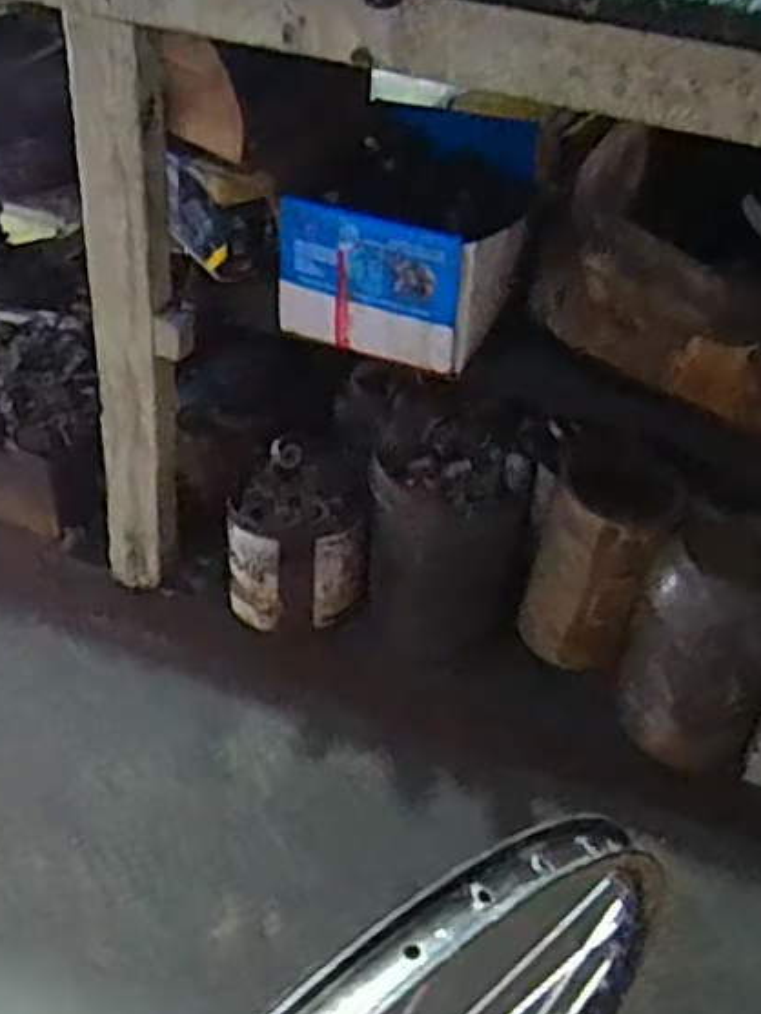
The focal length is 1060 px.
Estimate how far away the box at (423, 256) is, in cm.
106.2
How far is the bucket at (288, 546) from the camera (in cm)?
117.9
